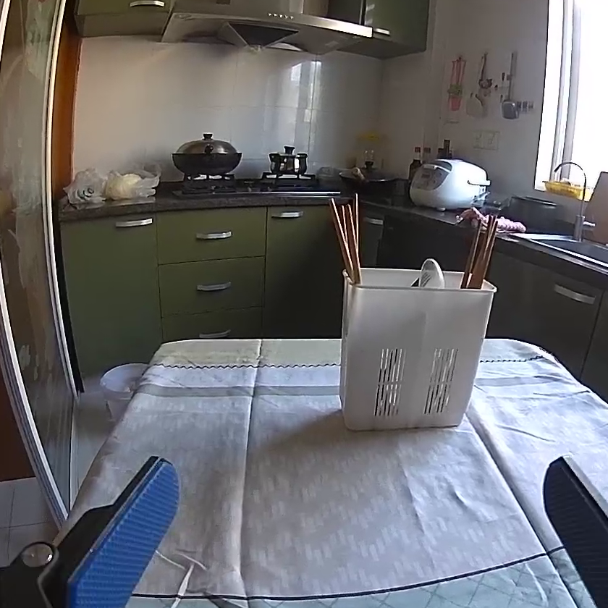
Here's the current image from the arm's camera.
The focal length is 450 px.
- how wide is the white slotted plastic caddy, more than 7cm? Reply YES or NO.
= YES
